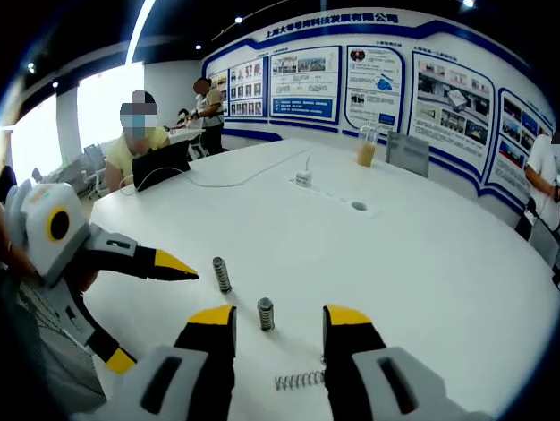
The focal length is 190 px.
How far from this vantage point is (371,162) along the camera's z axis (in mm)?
810

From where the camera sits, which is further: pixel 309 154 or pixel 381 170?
pixel 309 154

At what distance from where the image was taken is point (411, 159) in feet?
4.22

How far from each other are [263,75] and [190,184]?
2.82 metres

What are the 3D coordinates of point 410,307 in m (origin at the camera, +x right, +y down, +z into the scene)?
(0.185, 0.135, 0.193)

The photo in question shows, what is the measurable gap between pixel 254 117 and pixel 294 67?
1.21m

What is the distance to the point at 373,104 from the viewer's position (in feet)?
5.35

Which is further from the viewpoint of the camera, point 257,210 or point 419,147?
point 419,147

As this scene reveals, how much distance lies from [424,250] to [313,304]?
0.869 ft

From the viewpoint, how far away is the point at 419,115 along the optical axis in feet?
4.34

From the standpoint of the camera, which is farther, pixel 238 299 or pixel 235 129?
pixel 235 129

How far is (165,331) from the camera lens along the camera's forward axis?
0.533ft

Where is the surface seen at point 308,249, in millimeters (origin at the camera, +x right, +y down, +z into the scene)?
(46, 64, 304)

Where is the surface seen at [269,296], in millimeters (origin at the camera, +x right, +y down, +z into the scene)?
(-13, 111, 225)

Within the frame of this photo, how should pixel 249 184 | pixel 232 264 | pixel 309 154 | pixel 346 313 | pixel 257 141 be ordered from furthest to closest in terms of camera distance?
pixel 257 141 → pixel 309 154 → pixel 249 184 → pixel 232 264 → pixel 346 313

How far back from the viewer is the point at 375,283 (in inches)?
9.36

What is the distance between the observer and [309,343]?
6.64 inches

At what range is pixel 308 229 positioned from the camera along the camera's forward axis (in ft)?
1.15

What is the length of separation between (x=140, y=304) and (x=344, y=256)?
32.6 cm

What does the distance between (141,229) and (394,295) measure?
1.619ft

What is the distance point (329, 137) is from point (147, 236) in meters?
2.33

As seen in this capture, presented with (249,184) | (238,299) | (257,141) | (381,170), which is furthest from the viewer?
(257,141)

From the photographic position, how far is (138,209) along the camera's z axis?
408 mm
